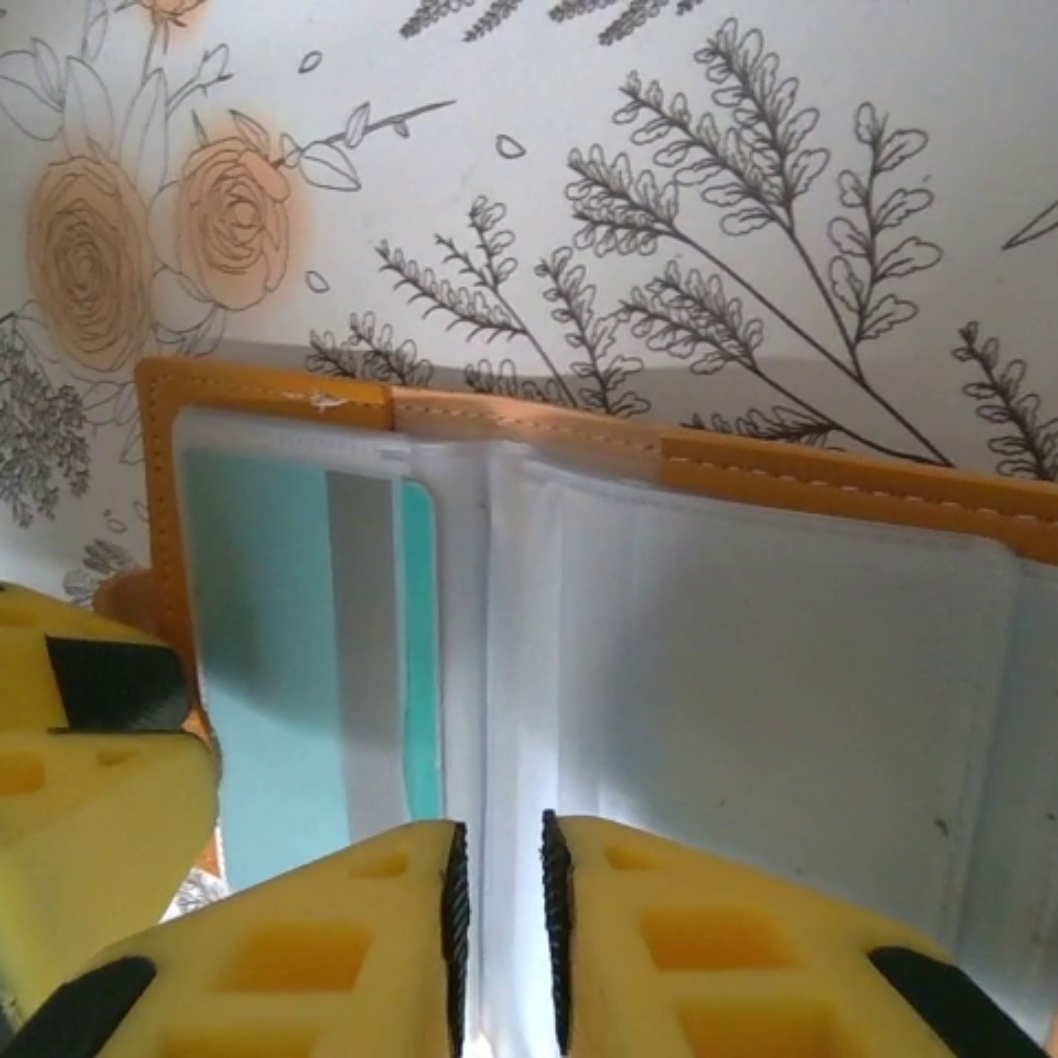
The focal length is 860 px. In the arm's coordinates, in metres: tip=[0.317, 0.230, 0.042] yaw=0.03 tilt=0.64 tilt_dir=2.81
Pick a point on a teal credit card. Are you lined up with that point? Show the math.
Teal credit card: at (309, 560)
Where the gripper would land if lowered vertically: (591, 780)
Offset right in the picture ≈ -0.045 m
Offset up in the picture ≈ 0.023 m
Picture right, in the arm's axes = (cos(yaw), sin(yaw)) = (cos(0.03), sin(0.03)) = (1.000, 0.030)
Picture up, in the arm's axes = (-sin(yaw), cos(yaw)) = (-0.030, 1.000)
Move = offset right · picture right + offset up · picture up = -0.045 · (1.000, 0.030) + 0.023 · (-0.030, 1.000) = (-0.046, 0.022) m
Target = tip + move = (0.317, 0.230) + (-0.046, 0.022) = (0.271, 0.252) m
Length of the move = √((-0.046)² + 0.022²) = 0.051 m
Lined up (within 0.02 m)? 0.051 ≥ 0.02, so no
